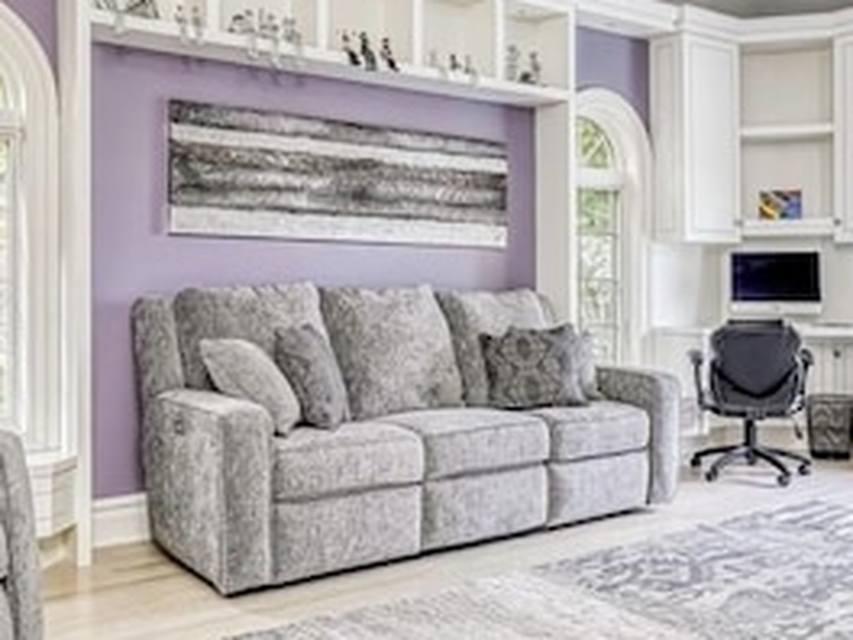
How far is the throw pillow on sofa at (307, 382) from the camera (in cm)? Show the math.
Opposite edges: (291, 325), (336, 427)
Real size ≈ 42.3 cm
Size in the image = √((336 - 291)² + (427 - 325)²) = 111 px
Focal length ≈ 970 px
Distance from the camera = focal length · real size / size in the image = 970 · 42.3 / 111 = 369.6 cm
